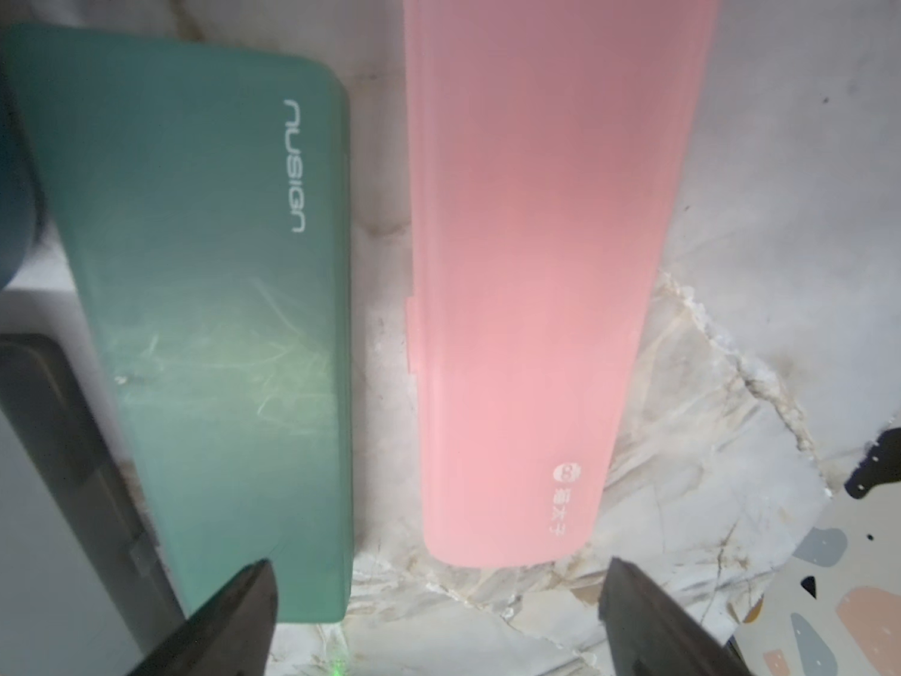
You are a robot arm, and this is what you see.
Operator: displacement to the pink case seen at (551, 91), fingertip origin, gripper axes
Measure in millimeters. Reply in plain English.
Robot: Estimate: 26 mm to the right, 98 mm up and 53 mm forward.
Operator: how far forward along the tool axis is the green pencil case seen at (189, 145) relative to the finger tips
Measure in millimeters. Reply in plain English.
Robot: Still 40 mm.
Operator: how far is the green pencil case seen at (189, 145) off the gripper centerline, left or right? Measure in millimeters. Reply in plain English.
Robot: Best guess: 59 mm to the left.
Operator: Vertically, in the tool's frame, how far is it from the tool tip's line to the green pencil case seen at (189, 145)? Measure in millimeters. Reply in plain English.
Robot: Shift 87 mm up to line up.
